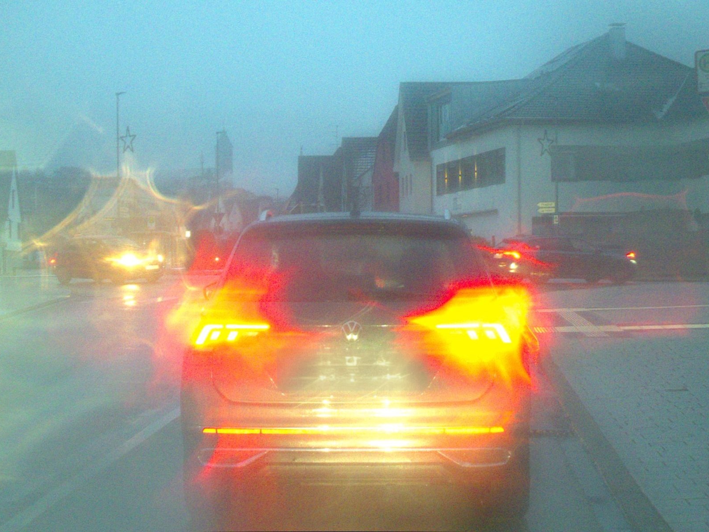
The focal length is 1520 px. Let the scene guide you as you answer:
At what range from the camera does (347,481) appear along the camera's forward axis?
7.11 meters

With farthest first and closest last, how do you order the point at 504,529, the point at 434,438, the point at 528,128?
the point at 528,128 > the point at 504,529 > the point at 434,438

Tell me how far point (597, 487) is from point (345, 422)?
2.64 meters

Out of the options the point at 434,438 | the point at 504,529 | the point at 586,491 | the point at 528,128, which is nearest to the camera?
the point at 434,438

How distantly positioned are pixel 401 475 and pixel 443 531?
62 cm

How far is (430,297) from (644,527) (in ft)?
5.90

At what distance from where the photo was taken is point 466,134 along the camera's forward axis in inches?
281

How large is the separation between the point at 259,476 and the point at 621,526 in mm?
2043

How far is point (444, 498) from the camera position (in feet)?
23.3

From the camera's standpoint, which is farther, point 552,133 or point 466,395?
point 552,133

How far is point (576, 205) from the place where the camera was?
73056mm

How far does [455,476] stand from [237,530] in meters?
1.07

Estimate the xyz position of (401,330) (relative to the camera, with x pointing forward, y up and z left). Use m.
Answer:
(7.19, -0.30, -0.22)

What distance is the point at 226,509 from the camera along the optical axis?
23.8 ft

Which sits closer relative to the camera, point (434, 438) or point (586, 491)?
point (434, 438)

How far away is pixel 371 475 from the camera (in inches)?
281

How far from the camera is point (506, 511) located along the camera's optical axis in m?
7.26

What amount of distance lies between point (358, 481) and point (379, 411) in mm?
341

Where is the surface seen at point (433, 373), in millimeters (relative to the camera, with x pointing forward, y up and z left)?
(7205, -506, -374)

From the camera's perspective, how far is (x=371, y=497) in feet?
23.5

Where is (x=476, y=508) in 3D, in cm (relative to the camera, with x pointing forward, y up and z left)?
(714, -113, -57)

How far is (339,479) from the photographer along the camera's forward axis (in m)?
7.14

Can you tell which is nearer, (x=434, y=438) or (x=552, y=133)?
(x=434, y=438)
